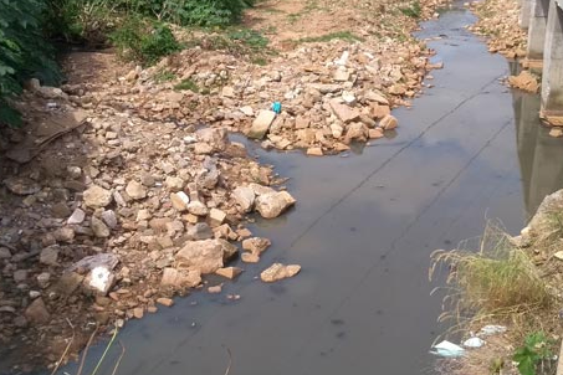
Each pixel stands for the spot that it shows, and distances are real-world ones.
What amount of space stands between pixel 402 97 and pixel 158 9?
5110 mm

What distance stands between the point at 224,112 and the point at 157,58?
6.74 ft

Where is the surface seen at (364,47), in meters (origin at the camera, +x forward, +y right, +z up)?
(12.58, 1.49, 2.50)

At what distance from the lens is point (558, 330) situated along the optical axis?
3960 millimetres

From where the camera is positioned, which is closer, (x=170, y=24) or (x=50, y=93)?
(x=50, y=93)

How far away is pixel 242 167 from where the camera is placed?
797 centimetres

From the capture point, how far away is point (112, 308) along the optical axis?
18.0 feet

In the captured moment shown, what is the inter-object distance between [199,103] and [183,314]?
479 cm

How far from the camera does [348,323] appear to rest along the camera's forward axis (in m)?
5.36

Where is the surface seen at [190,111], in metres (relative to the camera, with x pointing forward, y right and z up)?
(9.58, -1.22, 1.03)

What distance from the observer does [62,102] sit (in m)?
8.25

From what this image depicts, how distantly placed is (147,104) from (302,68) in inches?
108

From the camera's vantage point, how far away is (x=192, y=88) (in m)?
10.2

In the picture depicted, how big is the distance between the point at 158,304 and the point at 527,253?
9.31 ft

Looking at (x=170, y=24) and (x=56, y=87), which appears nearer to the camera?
(x=56, y=87)

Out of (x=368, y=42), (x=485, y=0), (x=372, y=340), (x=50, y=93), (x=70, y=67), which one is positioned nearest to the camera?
(x=372, y=340)

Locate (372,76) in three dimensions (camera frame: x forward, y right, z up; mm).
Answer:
(11235, 1447, 1775)

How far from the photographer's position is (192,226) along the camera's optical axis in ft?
21.5

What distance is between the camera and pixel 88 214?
642cm

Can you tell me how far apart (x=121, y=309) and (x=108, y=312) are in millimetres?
96

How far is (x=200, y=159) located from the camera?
25.1 ft

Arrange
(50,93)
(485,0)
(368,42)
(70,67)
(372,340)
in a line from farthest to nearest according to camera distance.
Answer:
1. (485,0)
2. (368,42)
3. (70,67)
4. (50,93)
5. (372,340)

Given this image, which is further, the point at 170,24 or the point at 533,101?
the point at 170,24
